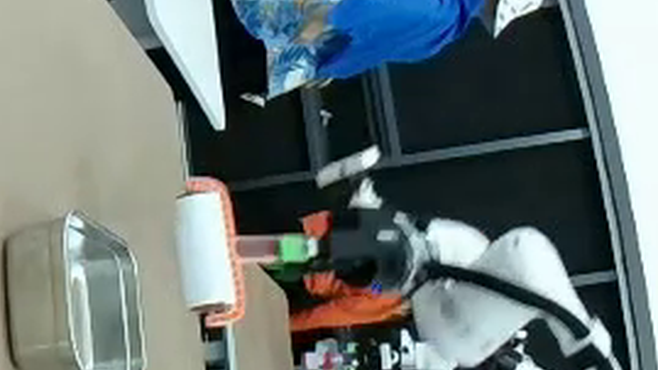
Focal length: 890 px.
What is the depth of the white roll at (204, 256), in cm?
80.7
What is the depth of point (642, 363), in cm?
441.2
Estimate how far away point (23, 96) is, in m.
0.75
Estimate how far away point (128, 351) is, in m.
0.77
